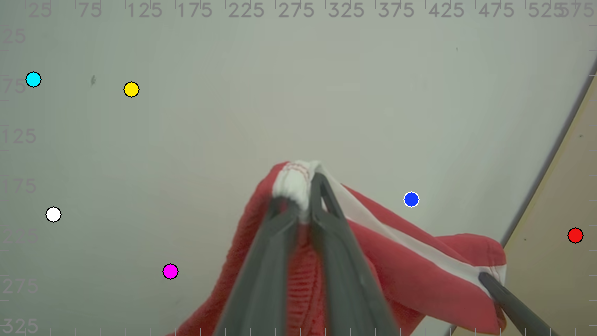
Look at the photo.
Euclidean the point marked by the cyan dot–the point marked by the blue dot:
67.6 cm
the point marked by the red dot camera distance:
96.4 cm
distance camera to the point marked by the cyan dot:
21.5 cm
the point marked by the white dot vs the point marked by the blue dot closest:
The point marked by the white dot
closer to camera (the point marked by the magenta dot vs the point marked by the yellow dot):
The point marked by the yellow dot
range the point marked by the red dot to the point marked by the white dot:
155.1 cm
